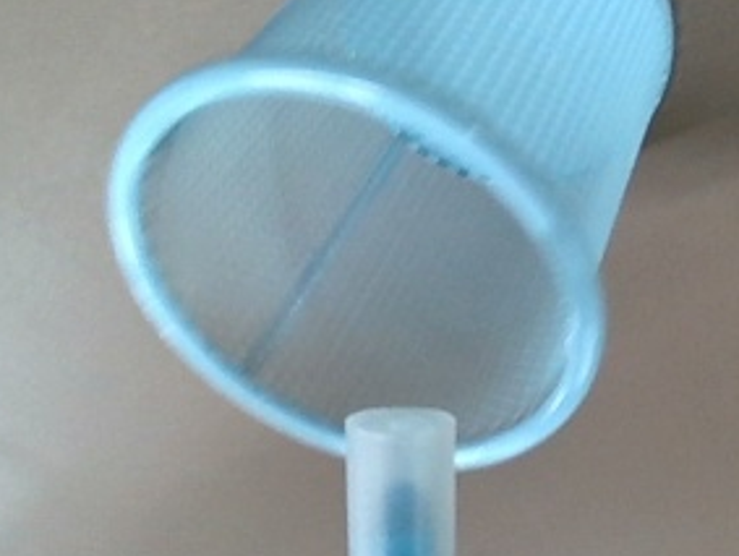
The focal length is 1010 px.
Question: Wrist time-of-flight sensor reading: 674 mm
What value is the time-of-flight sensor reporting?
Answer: 674 mm

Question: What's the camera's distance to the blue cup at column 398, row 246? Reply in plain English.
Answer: The blue cup at column 398, row 246 sits about 242 millimeters away.

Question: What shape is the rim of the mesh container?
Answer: The rim is round.

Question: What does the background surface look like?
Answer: It is a plain, brownish surface.

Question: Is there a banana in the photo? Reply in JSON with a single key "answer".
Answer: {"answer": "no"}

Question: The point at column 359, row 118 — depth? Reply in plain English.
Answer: Roughly 253 millimeters.

